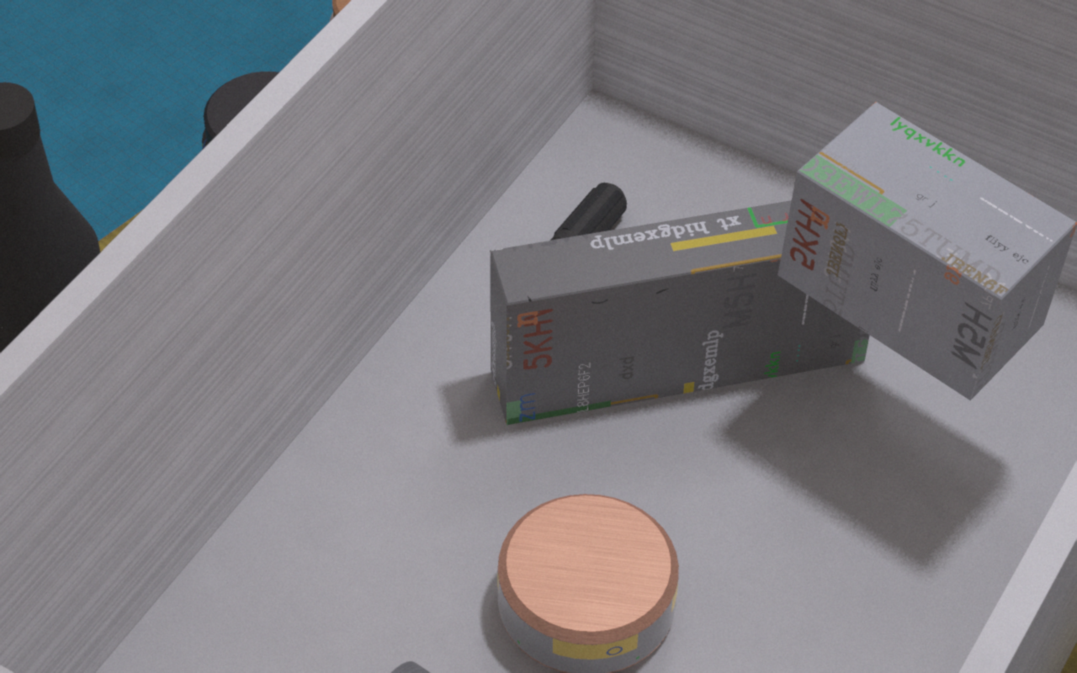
For the spot at pixel (897,611) and the spot at pixel (573,173), which is farther from the camera?
[A] the spot at pixel (573,173)
[B] the spot at pixel (897,611)
Answer: [A]
Identify the one closer to the camera: the box at (654,315) or the spot at pixel (194,103).
[A] the box at (654,315)
[B] the spot at pixel (194,103)
Answer: [A]
Depth estimate for the can at (587,584), please.
[A] 738 millimeters
[B] 1039 millimeters
Answer: [B]
Tell me how far it is between the box at (654,315) and the can at (587,584).
[A] 447 millimeters
[B] 784 millimeters
[C] 146 millimeters
[D] 255 millimeters
Answer: [C]
Does the gap between the lens and the spot at pixel (860,590) exceed 2000 millimeters?
[A] Yes
[B] No
Answer: [B]
quick q: the spot at pixel (261,496) under 2000 millimeters from the cam?
[A] Yes
[B] No
Answer: [A]
